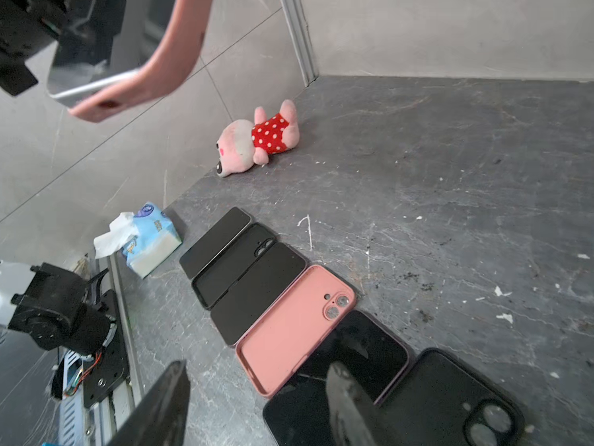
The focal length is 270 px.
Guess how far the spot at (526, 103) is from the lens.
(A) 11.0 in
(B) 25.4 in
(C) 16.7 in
(C)
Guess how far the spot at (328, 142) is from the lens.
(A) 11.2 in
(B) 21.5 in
(B)
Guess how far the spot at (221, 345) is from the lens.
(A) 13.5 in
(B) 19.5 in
(A)
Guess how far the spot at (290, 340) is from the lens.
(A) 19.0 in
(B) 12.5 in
(B)
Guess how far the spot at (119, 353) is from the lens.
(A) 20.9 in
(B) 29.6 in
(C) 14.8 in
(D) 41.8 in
(C)
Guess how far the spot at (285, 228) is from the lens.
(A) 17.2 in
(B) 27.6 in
(A)
